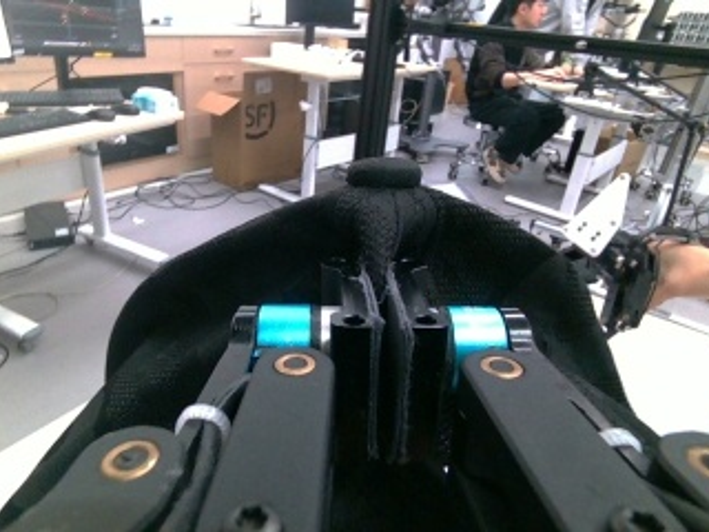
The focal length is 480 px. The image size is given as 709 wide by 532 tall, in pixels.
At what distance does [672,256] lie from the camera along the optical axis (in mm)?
528

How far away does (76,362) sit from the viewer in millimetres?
1432

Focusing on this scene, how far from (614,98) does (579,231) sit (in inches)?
54.06

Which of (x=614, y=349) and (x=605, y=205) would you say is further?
(x=614, y=349)

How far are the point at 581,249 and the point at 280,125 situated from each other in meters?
2.542

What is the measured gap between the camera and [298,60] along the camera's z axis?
8.406 ft

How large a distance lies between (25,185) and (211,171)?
143.6 centimetres

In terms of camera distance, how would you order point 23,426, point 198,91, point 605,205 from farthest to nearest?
point 198,91 → point 23,426 → point 605,205

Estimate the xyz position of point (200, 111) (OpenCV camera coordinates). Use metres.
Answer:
(-0.945, -0.943, 2.884)

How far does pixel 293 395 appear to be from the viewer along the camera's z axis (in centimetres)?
6.5

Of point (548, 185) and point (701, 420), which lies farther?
point (548, 185)

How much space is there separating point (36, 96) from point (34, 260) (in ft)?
2.215

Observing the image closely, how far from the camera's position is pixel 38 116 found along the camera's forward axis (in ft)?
4.633

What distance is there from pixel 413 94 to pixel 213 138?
1.679 metres

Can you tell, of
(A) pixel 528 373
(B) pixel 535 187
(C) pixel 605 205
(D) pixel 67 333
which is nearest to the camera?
(A) pixel 528 373

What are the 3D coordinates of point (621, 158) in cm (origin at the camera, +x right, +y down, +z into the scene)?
(174.0, -70.4, 324.8)

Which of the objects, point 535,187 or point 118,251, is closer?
point 118,251

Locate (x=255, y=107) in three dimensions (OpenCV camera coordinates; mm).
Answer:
(-557, -889, 2666)

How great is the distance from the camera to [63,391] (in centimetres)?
132.8

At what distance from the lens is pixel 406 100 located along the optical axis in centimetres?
377.3

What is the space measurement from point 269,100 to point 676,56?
6.829 ft

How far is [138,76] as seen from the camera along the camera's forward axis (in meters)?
2.463

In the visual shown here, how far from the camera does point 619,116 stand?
5.022 ft
